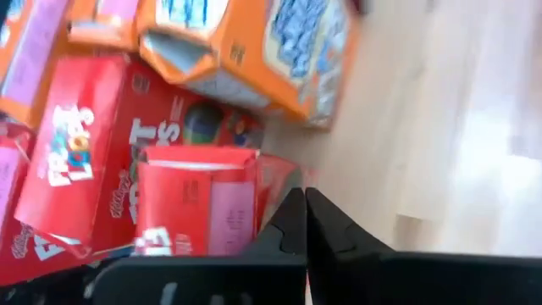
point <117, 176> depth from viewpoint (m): 0.10
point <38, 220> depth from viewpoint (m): 0.10
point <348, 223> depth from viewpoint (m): 0.07
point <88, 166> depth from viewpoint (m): 0.10
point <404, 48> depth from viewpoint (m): 0.17
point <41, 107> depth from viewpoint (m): 0.12
